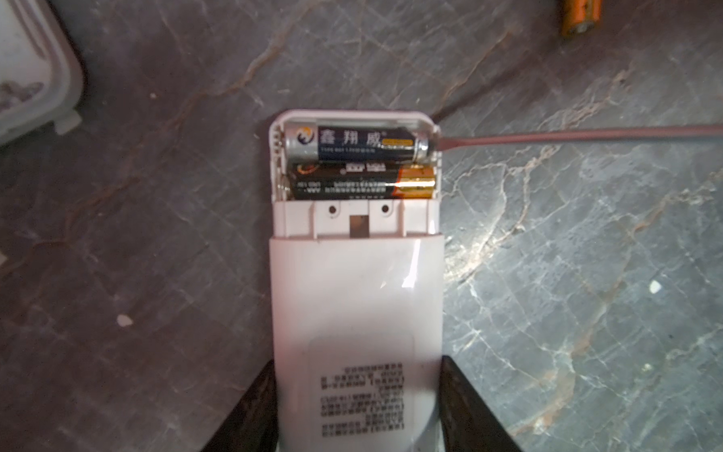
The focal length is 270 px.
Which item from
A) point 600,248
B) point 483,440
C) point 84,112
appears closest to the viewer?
point 483,440

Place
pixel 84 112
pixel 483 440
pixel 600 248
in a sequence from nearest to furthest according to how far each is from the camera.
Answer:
pixel 483 440 < pixel 84 112 < pixel 600 248

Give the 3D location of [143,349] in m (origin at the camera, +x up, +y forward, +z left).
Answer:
(-0.040, 0.094, 0.075)

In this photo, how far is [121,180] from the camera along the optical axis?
8.7 cm

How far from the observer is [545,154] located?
9.8 centimetres

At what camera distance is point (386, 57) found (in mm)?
90

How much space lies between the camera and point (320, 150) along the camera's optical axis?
7.9 cm

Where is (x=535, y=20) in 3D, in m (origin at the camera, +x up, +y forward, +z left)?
(0.066, 0.092, -0.060)

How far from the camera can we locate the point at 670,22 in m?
0.096

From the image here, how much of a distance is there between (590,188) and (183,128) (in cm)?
14.4

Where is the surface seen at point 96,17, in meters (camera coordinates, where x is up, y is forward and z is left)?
(0.060, 0.081, 0.081)

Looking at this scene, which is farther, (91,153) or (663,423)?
(663,423)

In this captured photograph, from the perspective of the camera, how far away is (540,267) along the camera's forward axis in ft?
0.337

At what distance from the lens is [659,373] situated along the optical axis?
113 mm

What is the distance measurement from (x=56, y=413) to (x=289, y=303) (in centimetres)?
9.3

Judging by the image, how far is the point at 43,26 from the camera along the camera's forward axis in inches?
2.89

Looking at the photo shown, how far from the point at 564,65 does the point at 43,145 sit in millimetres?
174

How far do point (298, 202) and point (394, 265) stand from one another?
0.033m

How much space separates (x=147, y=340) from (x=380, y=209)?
0.090 m

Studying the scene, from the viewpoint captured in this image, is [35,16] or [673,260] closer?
[35,16]

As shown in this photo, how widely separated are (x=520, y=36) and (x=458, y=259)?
0.075m

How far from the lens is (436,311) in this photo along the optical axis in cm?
8.6

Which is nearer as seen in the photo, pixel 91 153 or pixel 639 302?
pixel 91 153
